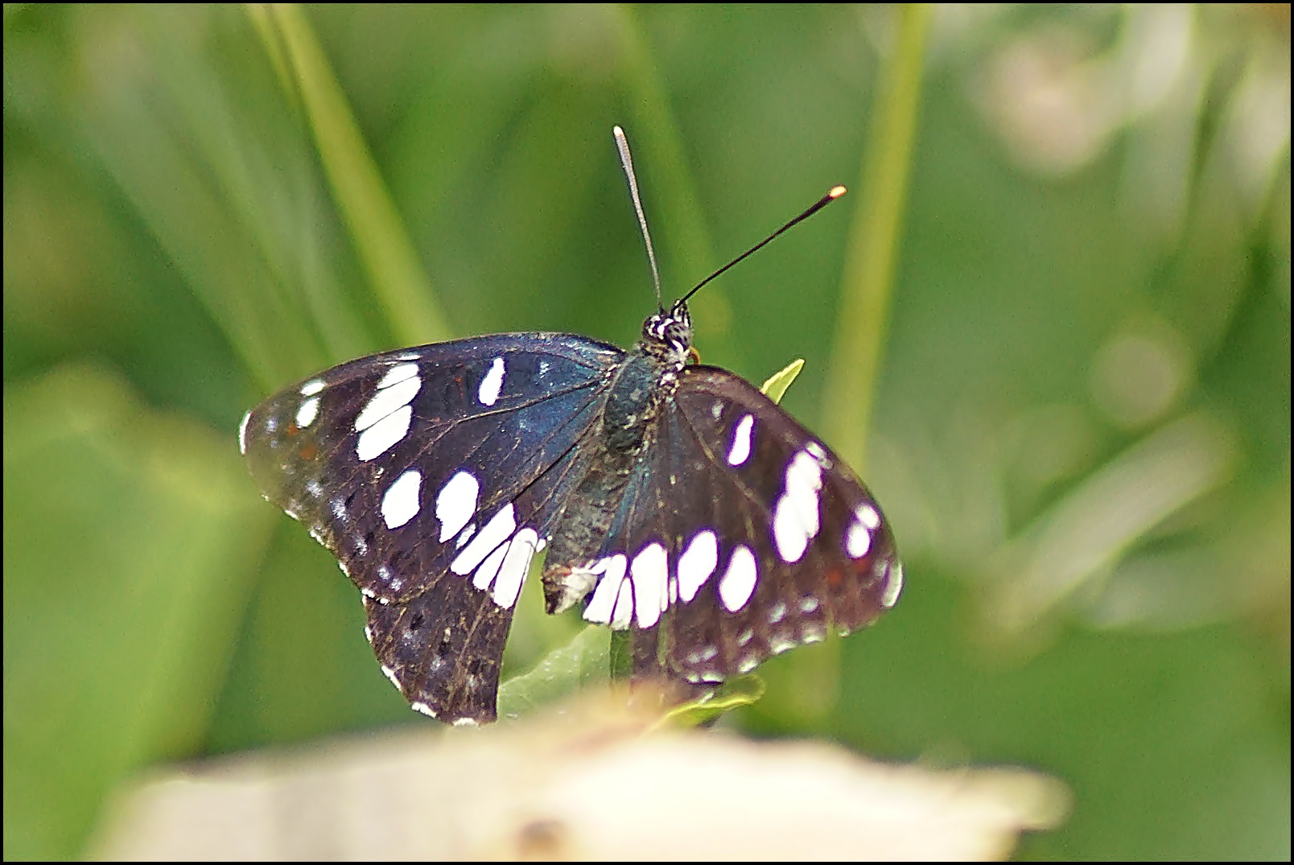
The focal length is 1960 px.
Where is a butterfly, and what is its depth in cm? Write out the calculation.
Location: (576, 494)
Edges: (250, 463), (892, 541)
Size in the image = √((892 − 250)² + (541 − 463)²) = 647 px
Physical size ≈ 4.6 cm
Distance = focal length × physical size ÷ size in the image = 1960 × 4.6 ÷ 647 = 13.9 cm
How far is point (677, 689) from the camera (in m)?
0.124
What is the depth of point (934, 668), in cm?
19.5
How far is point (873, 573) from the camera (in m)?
0.131
